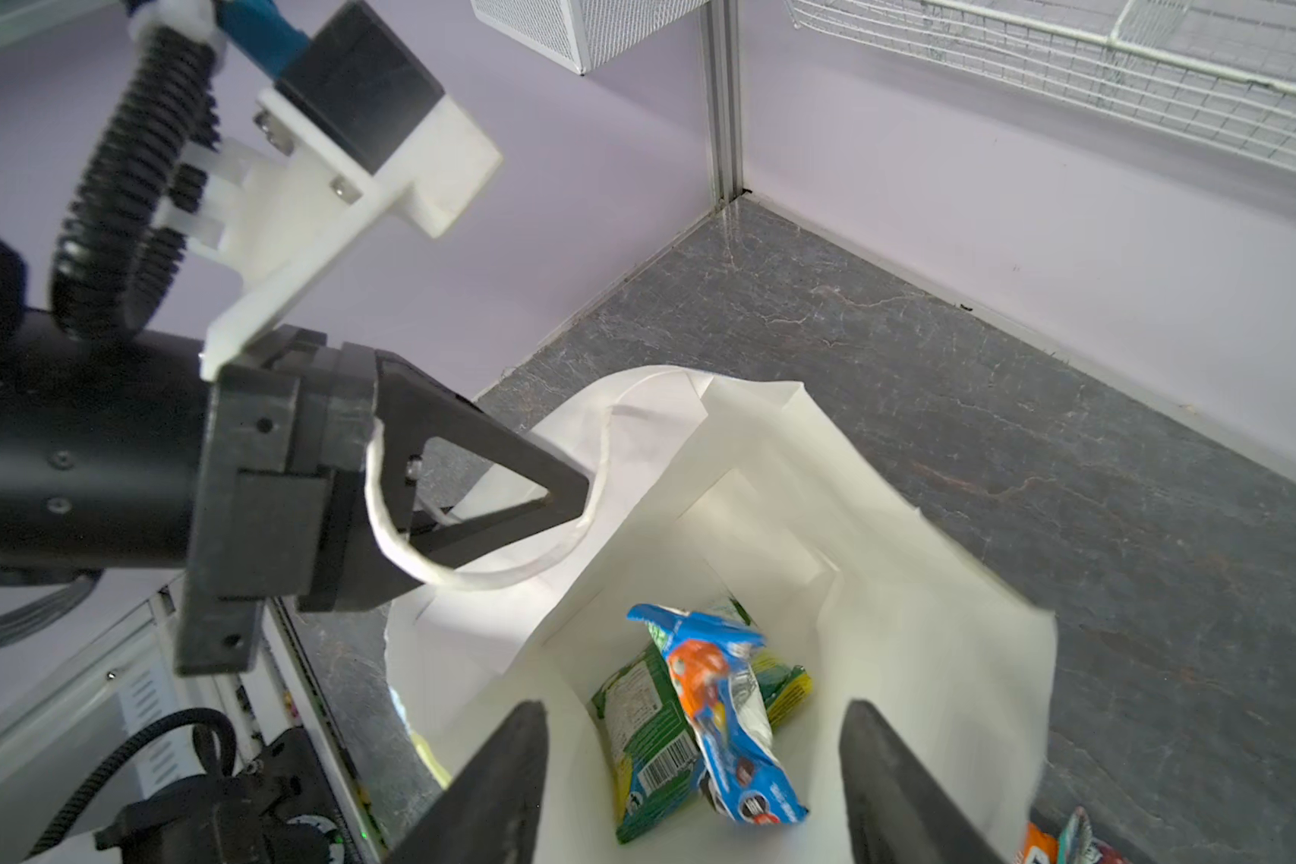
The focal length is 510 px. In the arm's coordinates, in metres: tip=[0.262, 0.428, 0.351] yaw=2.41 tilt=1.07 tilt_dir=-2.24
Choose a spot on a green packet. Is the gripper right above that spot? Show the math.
Green packet: pixel (651, 789)
Where the gripper would land: (734, 787)
Error right in the image ≈ -0.050 m
Error up in the image ≈ 0.001 m
Image right, in the arm's axes = (cos(yaw), sin(yaw)) = (cos(2.41), sin(2.41)) = (-0.744, 0.668)
Image up, in the arm's axes = (-sin(yaw), cos(yaw)) = (-0.668, -0.744)
Move = error right · image right + error up · image up = -0.050 · (-0.744, 0.668) + 0.001 · (-0.668, -0.744) = (0.037, -0.034) m
Target = tip + move = (0.262, 0.428) + (0.037, -0.034) = (0.299, 0.394) m
Length of the move = √(0.037² + (-0.034)²) = 0.050 m
Lined up (within 0.02 m)? 0.050 ≥ 0.02, so no
